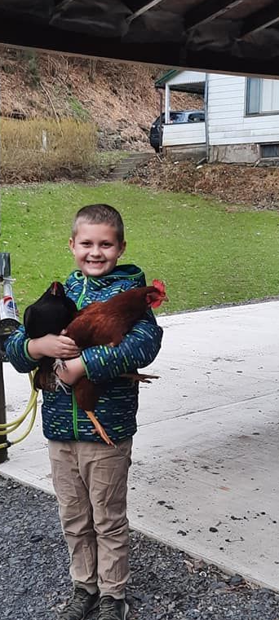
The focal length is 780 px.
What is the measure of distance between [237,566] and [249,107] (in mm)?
19251

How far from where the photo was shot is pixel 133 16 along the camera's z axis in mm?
4445

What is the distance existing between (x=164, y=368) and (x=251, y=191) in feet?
47.5

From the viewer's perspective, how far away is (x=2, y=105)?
89.1 feet

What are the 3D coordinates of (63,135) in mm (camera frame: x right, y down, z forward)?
(-2009, -4543, 21275)

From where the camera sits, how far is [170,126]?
75.0 feet

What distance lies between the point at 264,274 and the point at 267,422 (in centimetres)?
844

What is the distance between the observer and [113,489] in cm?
252

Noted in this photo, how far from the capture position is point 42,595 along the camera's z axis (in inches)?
111

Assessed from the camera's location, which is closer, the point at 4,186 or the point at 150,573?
the point at 150,573

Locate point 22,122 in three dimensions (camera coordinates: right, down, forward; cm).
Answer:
(-312, -494, 2153)

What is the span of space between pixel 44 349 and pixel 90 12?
8.36 feet

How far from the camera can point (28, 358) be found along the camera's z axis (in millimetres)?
2506

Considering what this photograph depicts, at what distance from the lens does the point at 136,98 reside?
34.3 m

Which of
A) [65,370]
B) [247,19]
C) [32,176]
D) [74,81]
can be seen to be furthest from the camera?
[74,81]

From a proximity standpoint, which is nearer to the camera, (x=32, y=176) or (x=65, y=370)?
(x=65, y=370)

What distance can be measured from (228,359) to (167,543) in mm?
3925

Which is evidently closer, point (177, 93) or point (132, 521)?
point (132, 521)

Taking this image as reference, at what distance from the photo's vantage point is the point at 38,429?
4.97 meters

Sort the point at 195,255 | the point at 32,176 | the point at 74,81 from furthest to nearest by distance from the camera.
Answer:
the point at 74,81 > the point at 32,176 > the point at 195,255

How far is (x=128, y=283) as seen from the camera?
99.6 inches

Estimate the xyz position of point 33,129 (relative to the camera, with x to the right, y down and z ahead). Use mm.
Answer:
(-2750, -4661, 21047)

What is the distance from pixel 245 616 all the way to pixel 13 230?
13335 mm
